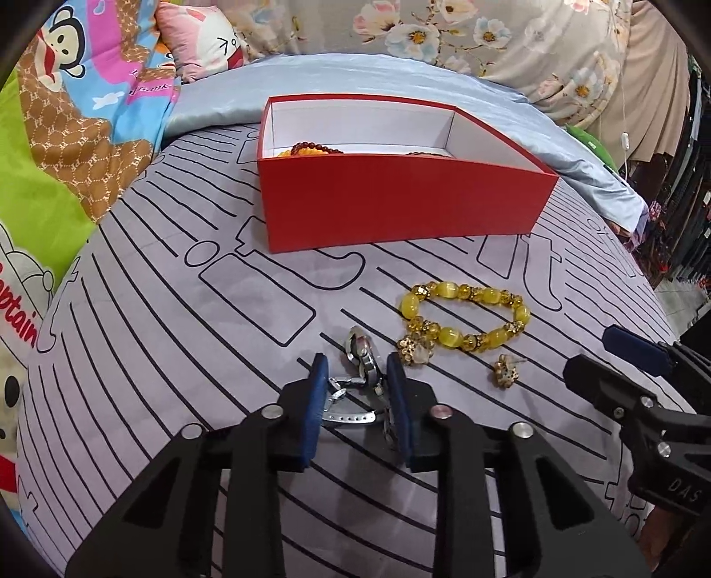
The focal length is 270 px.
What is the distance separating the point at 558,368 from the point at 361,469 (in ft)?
0.442

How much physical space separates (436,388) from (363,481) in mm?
57

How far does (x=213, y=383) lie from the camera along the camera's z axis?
11.4 centimetres

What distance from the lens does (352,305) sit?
0.151m

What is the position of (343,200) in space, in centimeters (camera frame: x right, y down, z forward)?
(-0.7, -5.0, 14.9)

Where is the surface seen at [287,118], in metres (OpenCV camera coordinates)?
(-0.074, -0.184, 0.247)

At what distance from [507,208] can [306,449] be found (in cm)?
20.5

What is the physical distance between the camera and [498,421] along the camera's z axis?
0.114m

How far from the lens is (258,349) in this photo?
0.129m

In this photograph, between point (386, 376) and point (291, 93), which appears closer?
point (386, 376)

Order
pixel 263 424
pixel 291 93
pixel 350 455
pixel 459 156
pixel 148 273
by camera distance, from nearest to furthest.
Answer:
pixel 263 424
pixel 350 455
pixel 148 273
pixel 459 156
pixel 291 93

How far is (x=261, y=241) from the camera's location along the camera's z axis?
0.577 ft

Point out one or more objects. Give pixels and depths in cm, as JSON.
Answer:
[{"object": "red box", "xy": [400, 209], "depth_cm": 16.4}, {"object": "metal watch", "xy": [362, 378], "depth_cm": 12.2}, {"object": "bed", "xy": [178, 356], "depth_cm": 11.9}, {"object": "earring", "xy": [505, 371], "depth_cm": 12.7}]

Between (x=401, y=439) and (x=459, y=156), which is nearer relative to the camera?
(x=401, y=439)

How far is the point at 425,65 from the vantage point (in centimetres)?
79.9

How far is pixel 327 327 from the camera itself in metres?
0.141

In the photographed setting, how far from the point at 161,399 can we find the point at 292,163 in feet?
0.448

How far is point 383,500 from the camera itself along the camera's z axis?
0.090 meters
